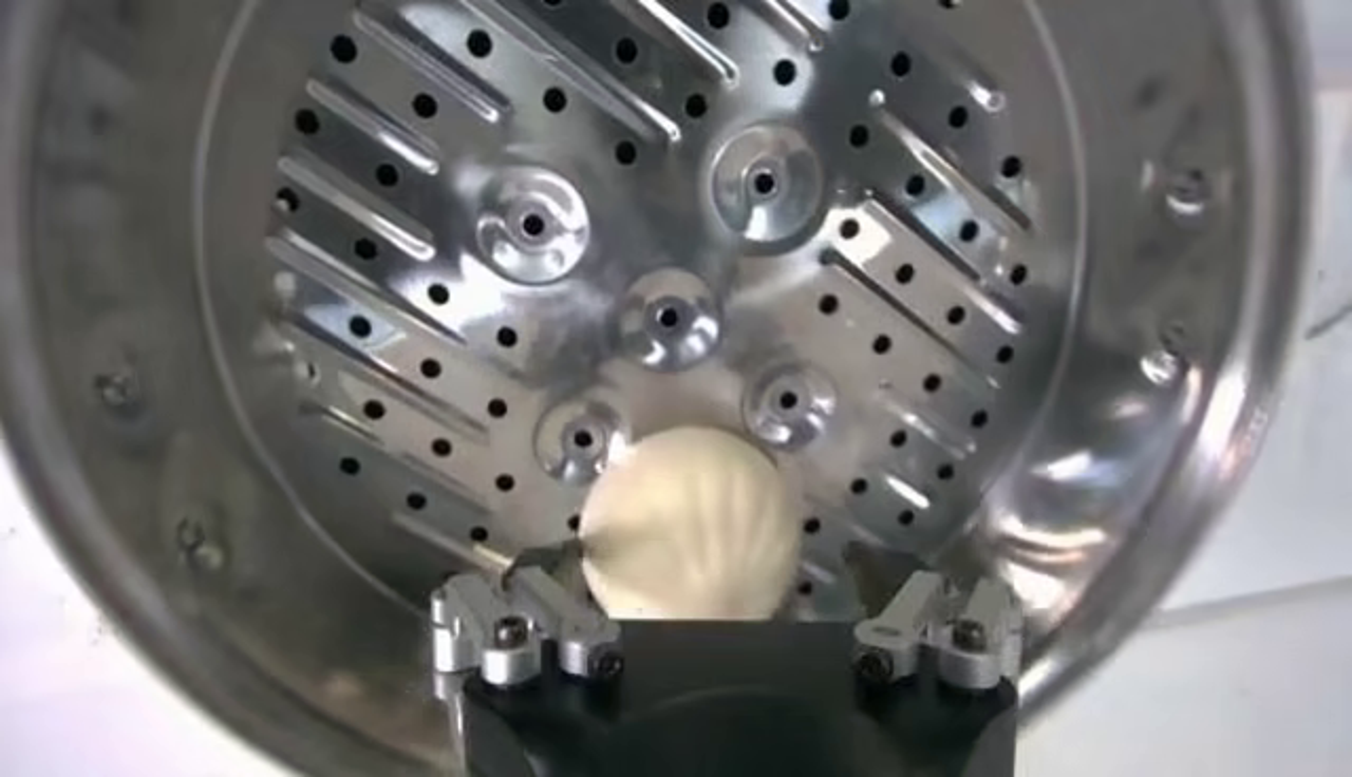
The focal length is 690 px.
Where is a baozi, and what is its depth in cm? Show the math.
Pixel: (687, 528)
Endpoints: (584, 523), (801, 523)
Span in the image = 801 − 584 = 217 px
Actual span ≈ 7.8 cm
Distance = focal length × actual span ÷ span in the image = 690 × 7.8 ÷ 217 = 24.8 cm
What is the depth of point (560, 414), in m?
0.236
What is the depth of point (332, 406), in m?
0.224
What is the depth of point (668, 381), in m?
0.235
